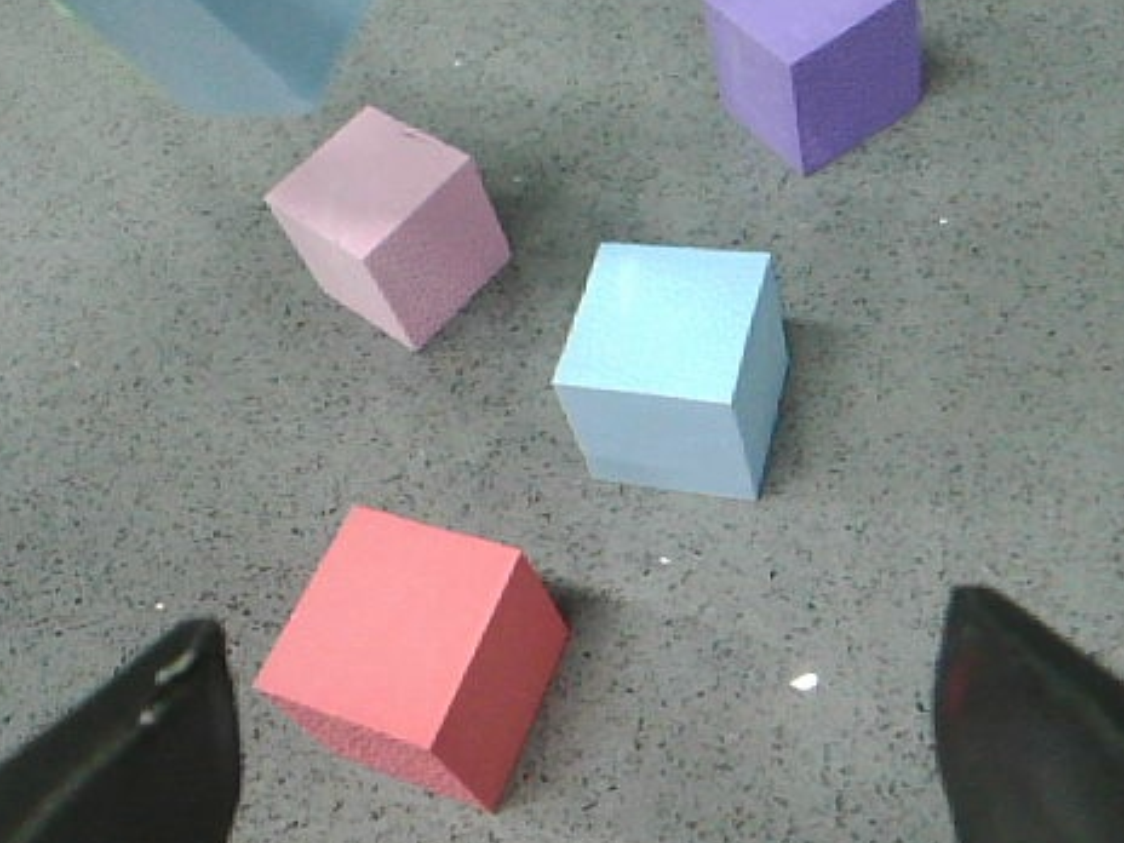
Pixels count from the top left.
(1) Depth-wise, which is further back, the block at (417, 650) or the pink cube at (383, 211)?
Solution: The pink cube
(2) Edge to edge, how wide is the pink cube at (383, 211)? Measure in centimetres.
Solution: 8.3 centimetres
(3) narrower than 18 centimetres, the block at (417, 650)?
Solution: Yes
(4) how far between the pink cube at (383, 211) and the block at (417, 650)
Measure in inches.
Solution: 7.0 inches
